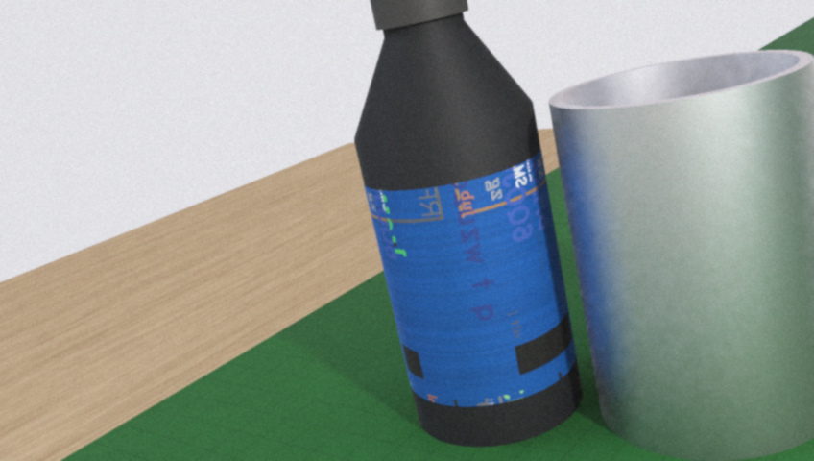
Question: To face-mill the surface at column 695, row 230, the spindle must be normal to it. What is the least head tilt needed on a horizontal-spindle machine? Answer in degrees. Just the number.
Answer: 0

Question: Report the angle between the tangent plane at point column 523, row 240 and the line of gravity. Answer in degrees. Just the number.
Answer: 0

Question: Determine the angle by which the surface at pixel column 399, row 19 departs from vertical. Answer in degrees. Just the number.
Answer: 0

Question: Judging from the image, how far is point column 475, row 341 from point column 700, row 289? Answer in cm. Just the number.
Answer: 7.1

